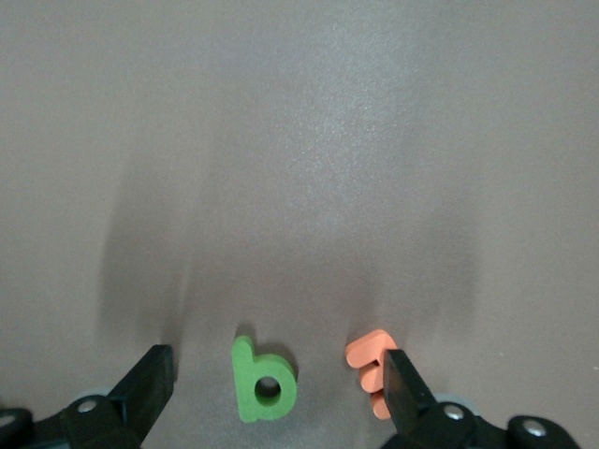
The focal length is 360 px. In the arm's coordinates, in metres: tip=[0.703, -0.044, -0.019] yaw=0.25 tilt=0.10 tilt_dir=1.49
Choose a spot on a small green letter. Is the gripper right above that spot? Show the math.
Small green letter: pixel (250, 369)
Where the gripper would land: (279, 365)
Error right in the image ≈ -0.011 m
Error up in the image ≈ 0.007 m
Image right, in the arm's axes = (cos(yaw), sin(yaw)) = (cos(0.25), sin(0.25)) = (0.969, 0.247)
Image up, in the arm's axes = (-sin(yaw), cos(yaw)) = (-0.247, 0.969)
Move = error right · image right + error up · image up = -0.011 · (0.969, 0.247) + 0.007 · (-0.247, 0.969) = (-0.012, 0.004) m
Goal = tip + move = (0.703, -0.044) + (-0.012, 0.004) = (0.691, -0.040) m
Length of the move = √((-0.012)² + 0.004²) = 0.013 m
Lined up (within 0.02 m)? 0.013 < 0.02, so yes
